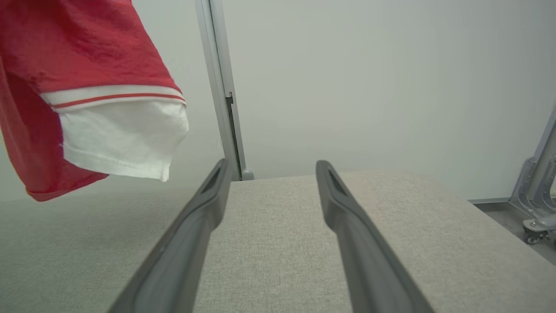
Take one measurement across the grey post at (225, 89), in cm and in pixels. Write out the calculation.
Actual span ≈ 6.6 cm
Edge pixels: (212, 92), (234, 88)
Span in the image = √((234 - 212)² + (92 - 88)²) = 22 px
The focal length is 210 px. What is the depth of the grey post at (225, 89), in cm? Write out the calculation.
Depth = focal length × actual span / span in the image = 210 × 6.6 / 22 = 63.0 cm
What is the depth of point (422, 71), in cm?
58.6
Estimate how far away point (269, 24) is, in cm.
54.3
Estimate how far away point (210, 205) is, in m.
0.078
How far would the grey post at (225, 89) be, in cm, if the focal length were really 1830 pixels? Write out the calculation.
Depth = focal length × actual span / span in the image = 1830 × 6.6 / 22 = 549.0 cm
